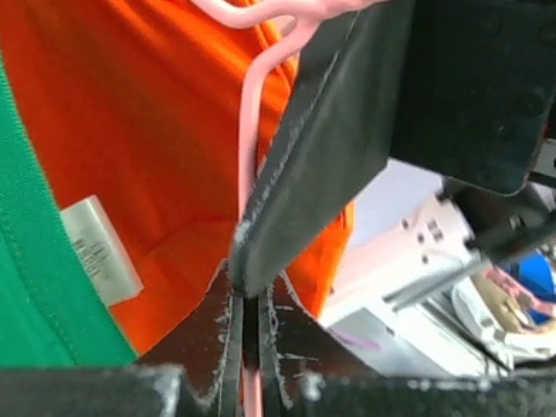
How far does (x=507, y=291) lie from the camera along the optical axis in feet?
2.978

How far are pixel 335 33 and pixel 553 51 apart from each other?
0.059 m

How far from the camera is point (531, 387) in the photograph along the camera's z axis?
0.035 m

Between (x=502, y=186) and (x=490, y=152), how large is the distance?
0.42 inches

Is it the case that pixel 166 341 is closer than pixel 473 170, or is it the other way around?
pixel 166 341

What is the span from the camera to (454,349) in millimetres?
925

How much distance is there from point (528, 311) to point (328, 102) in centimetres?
87.5

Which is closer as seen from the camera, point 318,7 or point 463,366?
point 318,7

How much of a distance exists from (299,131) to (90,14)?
0.597 feet

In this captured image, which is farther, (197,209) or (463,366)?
(463,366)

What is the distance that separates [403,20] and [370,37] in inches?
0.92

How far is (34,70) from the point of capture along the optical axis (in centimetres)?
27.8

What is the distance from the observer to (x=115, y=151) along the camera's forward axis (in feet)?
0.957

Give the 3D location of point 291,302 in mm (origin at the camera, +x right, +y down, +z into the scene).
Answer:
(3, 19, 110)

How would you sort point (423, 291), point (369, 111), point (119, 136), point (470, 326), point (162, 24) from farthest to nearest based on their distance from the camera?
point (470, 326) → point (423, 291) → point (119, 136) → point (162, 24) → point (369, 111)

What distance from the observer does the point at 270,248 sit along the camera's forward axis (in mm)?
119

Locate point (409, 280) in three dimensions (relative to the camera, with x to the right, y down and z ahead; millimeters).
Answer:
(114, 62, 488)

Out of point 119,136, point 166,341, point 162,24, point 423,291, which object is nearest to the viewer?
point 166,341

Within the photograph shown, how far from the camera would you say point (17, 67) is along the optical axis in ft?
0.914

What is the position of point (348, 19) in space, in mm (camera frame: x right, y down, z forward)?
(16, -43, 126)

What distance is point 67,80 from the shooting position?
278mm

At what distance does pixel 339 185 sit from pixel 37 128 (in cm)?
20.9

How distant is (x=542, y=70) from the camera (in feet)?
0.475
